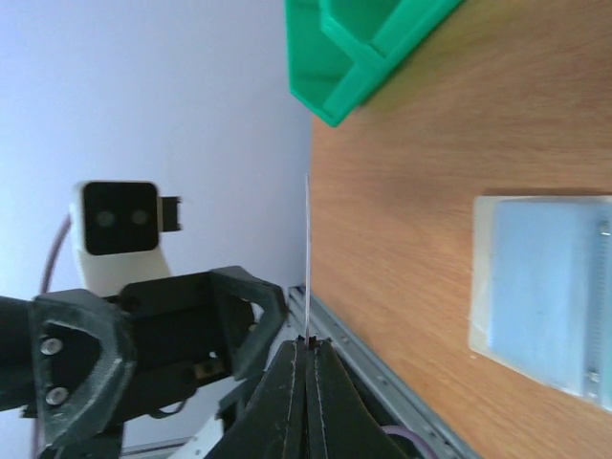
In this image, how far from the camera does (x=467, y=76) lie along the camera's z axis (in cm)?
26.6

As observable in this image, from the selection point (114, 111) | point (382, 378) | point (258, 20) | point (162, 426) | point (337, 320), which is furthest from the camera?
point (162, 426)

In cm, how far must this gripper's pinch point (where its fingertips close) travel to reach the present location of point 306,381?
2.0

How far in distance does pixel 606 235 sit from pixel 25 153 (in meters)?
0.671

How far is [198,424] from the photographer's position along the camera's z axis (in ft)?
2.307

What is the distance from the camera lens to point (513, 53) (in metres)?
0.229

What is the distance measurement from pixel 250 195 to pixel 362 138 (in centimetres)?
28.6

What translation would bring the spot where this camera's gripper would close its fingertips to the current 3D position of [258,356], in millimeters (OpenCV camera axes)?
(-23, 33, 97)

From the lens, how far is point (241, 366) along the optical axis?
8.11 inches

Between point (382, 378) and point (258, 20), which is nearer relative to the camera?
point (382, 378)

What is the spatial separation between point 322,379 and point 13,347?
0.238 m

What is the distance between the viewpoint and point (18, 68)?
52.3cm

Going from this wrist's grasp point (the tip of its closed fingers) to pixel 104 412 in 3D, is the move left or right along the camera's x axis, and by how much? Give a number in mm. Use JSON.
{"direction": "left", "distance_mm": 79}

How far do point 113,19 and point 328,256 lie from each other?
1.546 ft

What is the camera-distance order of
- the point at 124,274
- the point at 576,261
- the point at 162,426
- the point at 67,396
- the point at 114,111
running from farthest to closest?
the point at 162,426, the point at 114,111, the point at 124,274, the point at 576,261, the point at 67,396

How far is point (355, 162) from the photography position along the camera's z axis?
0.444 metres

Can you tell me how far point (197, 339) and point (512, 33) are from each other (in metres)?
0.267

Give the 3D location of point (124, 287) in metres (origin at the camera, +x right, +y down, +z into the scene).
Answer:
(-0.096, 0.032, 0.201)

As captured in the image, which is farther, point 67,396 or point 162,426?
point 162,426

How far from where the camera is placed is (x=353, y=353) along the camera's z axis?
1.481 ft

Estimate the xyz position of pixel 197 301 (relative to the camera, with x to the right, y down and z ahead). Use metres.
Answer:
(-0.062, 0.044, 0.221)

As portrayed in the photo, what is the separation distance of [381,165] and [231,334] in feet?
0.803

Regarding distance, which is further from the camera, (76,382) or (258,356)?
(258,356)

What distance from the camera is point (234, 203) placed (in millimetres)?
652

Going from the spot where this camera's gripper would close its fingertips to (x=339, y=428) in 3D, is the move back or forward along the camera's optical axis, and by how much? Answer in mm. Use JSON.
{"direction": "back", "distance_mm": 40}

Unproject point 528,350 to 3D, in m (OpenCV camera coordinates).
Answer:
(0.130, 0.072, 0.216)

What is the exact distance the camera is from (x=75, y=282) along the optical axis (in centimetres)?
58.7
